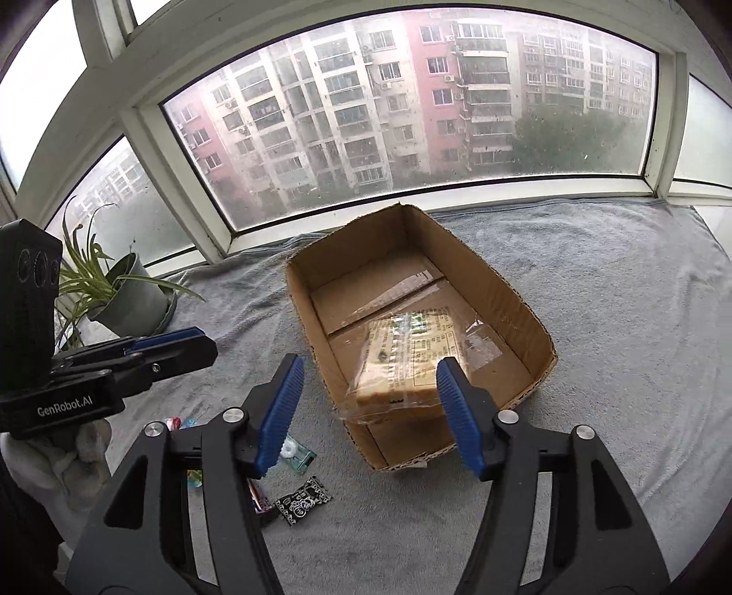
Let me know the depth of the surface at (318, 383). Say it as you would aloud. Eleven inches
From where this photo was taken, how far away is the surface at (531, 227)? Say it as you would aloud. Fourteen inches
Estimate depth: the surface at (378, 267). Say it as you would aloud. Fourteen inches
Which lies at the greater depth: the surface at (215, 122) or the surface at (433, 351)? The surface at (215, 122)
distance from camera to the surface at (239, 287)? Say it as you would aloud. Sixteen inches
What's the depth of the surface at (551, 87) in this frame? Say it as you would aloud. Ten inches
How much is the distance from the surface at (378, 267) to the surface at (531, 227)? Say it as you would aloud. Nine inches
